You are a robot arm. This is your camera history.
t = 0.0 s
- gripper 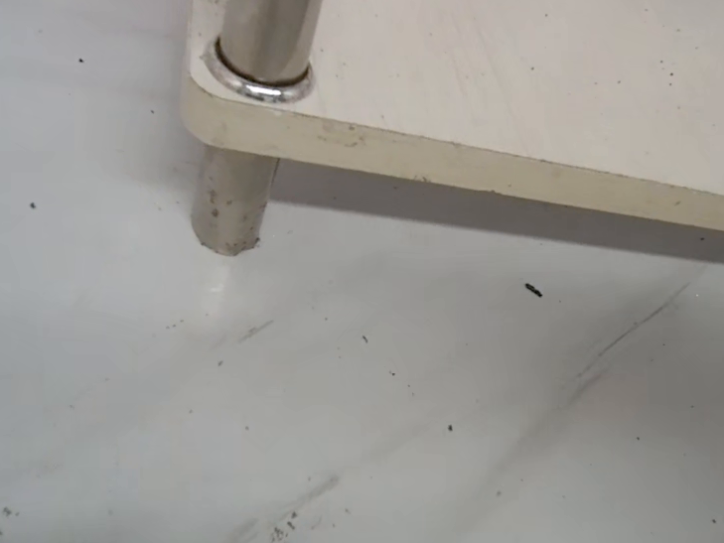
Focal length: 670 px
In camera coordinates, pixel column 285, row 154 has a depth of 196 mm.
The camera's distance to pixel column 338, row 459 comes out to 200 mm.
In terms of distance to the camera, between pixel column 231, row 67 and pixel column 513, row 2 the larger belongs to pixel column 513, row 2.
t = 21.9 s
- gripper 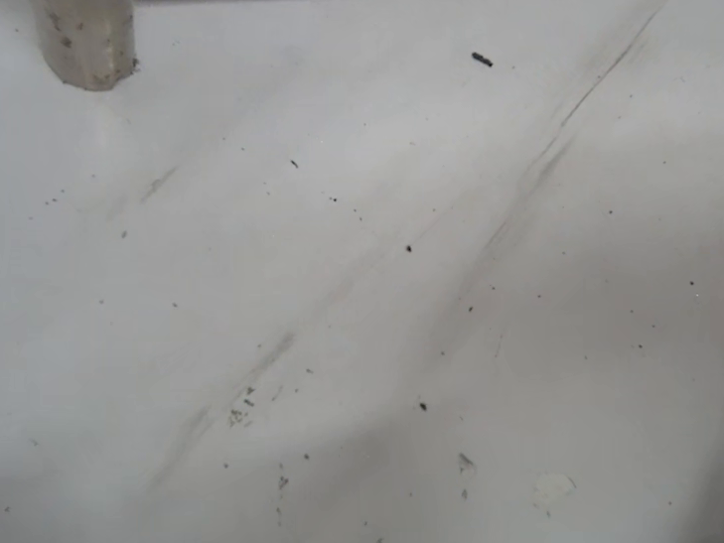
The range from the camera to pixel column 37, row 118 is 179 mm.
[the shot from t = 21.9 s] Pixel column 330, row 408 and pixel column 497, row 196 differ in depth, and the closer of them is pixel column 330, row 408.
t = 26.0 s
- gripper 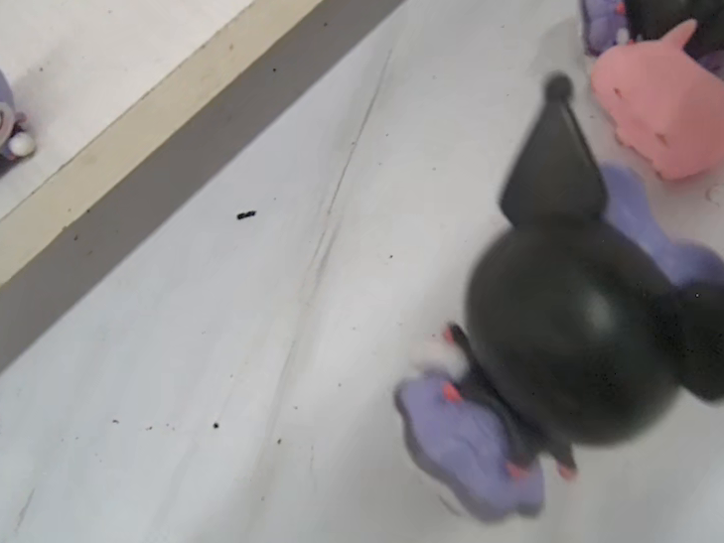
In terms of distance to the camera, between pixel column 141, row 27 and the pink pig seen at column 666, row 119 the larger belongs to pixel column 141, row 27.
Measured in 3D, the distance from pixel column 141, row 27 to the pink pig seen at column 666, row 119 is 171 mm.
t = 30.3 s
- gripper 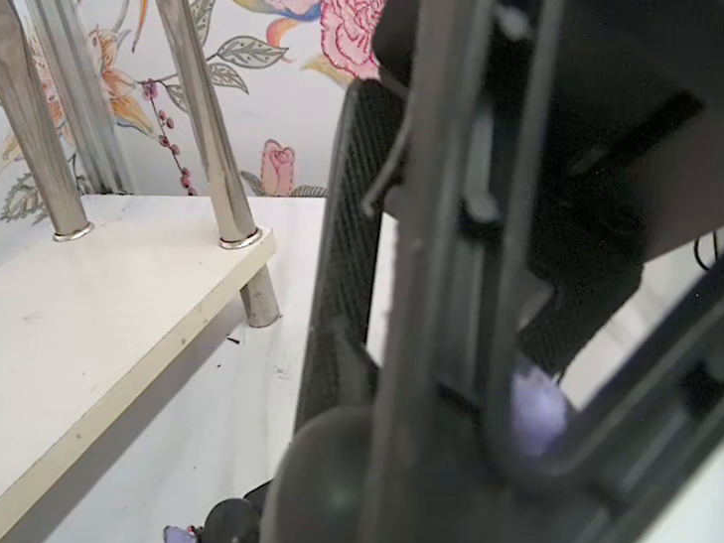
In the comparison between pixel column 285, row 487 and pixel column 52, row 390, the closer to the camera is pixel column 285, row 487.
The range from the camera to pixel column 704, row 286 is 62 mm.
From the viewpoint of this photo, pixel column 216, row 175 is 467 mm away.
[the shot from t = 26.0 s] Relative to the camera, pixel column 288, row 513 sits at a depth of 194 mm.
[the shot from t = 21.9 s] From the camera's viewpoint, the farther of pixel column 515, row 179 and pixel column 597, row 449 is pixel column 515, row 179.
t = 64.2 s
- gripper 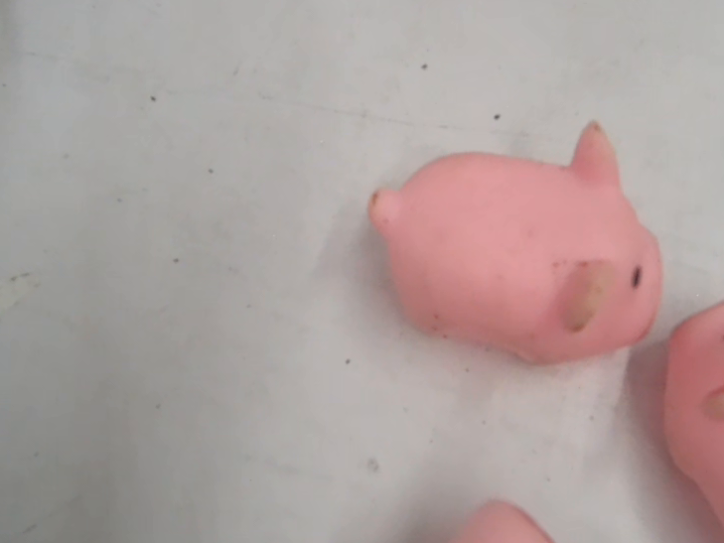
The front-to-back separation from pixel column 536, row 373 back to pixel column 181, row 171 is 20 mm.
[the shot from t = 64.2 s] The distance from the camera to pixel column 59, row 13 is 156 mm.
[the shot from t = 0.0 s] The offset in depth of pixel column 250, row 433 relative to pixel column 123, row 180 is -45 mm.
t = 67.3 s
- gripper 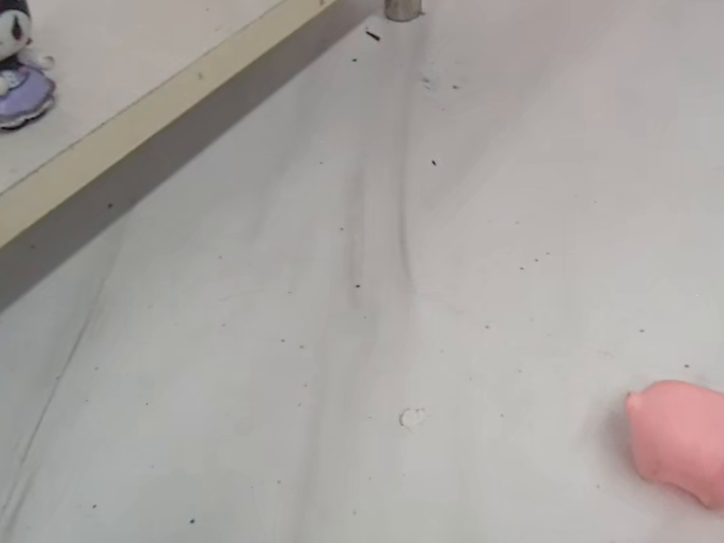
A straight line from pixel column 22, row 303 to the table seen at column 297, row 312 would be 115 mm long.
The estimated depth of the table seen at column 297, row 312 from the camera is 270 mm.
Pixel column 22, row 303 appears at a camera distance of 287 mm.
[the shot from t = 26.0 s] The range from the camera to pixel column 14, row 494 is 234 mm.
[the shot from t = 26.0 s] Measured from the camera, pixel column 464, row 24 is 273 mm away.
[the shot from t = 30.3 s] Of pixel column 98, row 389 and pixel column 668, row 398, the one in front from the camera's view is pixel column 668, row 398.
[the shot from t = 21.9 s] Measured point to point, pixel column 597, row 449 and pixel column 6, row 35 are 192 mm apart.
